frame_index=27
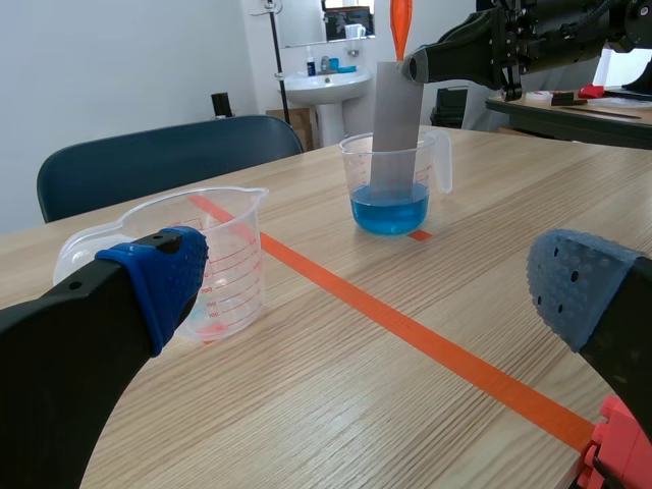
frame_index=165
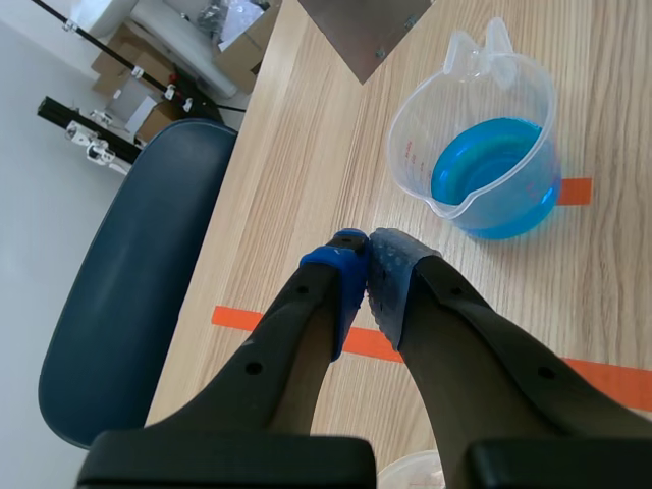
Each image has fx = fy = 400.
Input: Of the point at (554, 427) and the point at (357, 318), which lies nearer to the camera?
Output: point at (554, 427)
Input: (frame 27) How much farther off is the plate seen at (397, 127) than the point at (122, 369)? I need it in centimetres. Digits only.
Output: 29.3
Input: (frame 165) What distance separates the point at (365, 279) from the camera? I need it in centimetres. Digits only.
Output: 12.3
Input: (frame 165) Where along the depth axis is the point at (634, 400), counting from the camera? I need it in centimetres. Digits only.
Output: 19.8
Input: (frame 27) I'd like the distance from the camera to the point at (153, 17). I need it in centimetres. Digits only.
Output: 196.9
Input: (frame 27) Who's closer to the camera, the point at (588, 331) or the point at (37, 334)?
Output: point at (37, 334)
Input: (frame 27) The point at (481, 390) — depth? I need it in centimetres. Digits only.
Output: 21.8
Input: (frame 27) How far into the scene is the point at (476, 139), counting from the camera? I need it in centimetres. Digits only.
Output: 73.2
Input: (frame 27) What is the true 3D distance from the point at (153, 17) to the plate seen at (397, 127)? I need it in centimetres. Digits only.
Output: 212.7
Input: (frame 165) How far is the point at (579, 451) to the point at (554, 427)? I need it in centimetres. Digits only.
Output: 1.3
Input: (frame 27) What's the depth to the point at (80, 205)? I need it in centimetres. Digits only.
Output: 60.6
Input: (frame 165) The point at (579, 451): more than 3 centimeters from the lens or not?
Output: Yes
